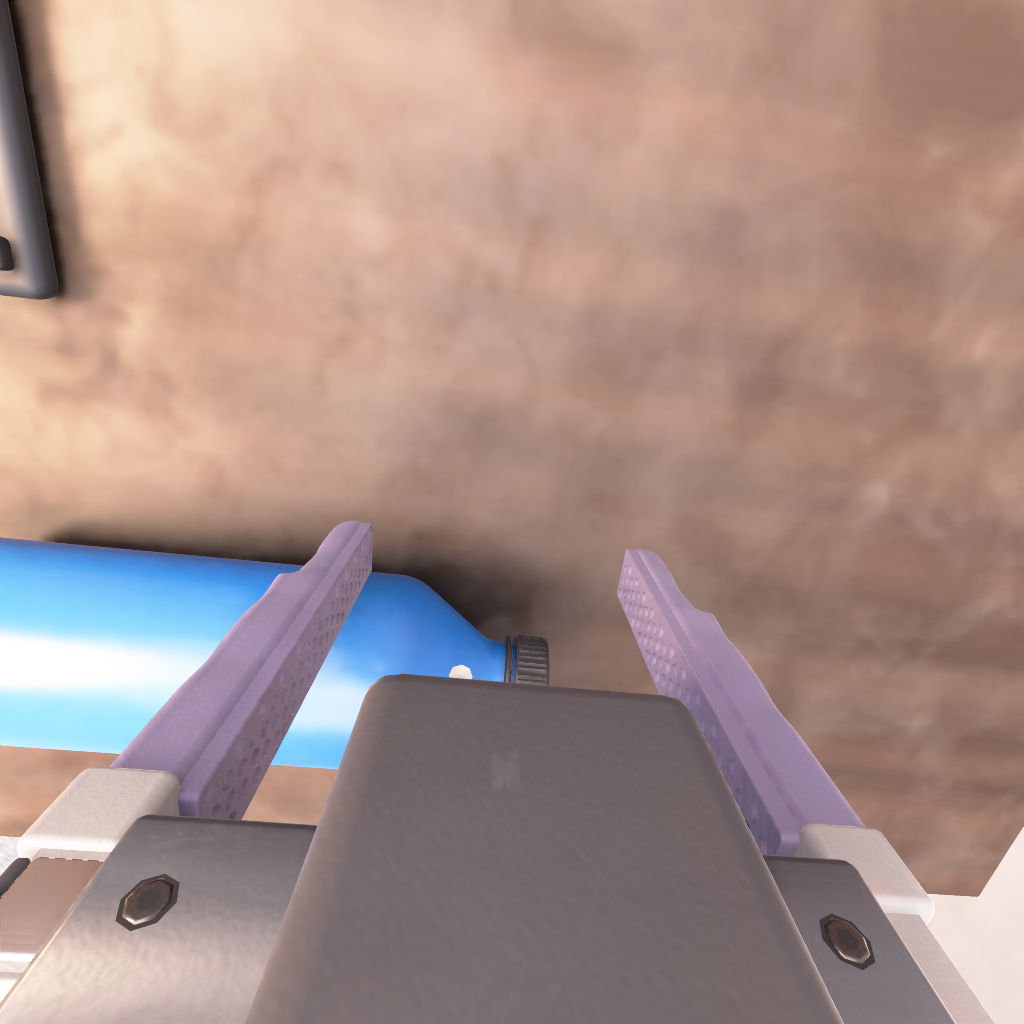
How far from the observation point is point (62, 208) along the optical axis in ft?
0.555

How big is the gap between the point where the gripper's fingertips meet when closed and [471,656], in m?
0.039

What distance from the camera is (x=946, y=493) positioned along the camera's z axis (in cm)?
21.0

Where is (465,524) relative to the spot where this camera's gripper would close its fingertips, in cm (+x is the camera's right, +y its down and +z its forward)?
(-1.5, -1.0, 4.3)

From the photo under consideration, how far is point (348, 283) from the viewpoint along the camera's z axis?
17.9cm

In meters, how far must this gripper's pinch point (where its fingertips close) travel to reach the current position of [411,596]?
0.036

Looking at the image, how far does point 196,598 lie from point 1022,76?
1.015ft

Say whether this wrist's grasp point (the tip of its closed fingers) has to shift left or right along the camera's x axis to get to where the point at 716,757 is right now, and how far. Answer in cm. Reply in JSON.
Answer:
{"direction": "right", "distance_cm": 4.2}

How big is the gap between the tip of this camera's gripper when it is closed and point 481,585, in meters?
0.056

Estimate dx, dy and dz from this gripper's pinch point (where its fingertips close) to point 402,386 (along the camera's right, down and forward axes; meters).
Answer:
(-0.036, -0.062, 0.023)

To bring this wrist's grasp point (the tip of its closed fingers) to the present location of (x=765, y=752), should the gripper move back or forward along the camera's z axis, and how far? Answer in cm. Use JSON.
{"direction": "back", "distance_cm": 8.0}

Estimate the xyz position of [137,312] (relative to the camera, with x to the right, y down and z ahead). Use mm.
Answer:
(-132, -70, 181)

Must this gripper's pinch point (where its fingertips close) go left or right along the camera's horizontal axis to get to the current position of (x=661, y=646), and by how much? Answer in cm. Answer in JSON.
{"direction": "right", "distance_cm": 4.1}

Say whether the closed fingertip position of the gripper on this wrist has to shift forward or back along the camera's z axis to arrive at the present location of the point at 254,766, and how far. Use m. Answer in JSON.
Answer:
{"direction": "back", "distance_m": 0.081}

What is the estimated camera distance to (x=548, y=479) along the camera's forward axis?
20.5 cm

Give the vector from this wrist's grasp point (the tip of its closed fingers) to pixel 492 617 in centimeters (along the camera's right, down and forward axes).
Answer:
(-0.4, 3.1, 5.9)

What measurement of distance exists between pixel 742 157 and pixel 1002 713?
0.282 meters

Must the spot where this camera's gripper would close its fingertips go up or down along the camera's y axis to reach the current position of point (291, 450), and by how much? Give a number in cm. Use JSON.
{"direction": "up", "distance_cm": 3.9}

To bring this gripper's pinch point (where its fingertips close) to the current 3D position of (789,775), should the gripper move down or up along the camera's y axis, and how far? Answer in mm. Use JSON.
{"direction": "down", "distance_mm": 27}

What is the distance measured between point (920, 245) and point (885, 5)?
7.1 cm
